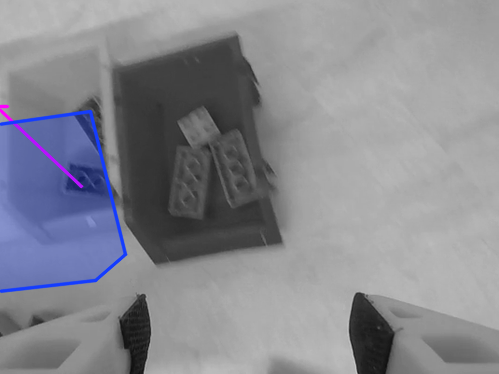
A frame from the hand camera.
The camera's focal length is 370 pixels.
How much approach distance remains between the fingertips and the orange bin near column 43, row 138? 28.9 cm.
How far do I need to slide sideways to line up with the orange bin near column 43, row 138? Left by 21.0 cm.
